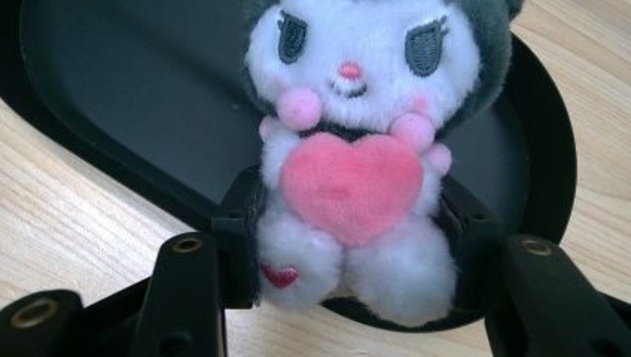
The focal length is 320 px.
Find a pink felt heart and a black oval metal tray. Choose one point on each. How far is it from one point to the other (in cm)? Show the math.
Pink felt heart: pixel (357, 156), depth ~ 6.3 cm
Black oval metal tray: pixel (112, 89), depth ~ 16.7 cm
Difference across the image ~ 12.2 cm
Depth difference = 16.7 - 6.3 = 10.4 cm
Distance = sqrt(difference across the image**2 + depth difference**2) = sqrt(12.2**2 + 10.4**2) = 16.0 cm
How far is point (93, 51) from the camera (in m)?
0.168
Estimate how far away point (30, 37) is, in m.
0.167
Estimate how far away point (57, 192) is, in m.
0.163
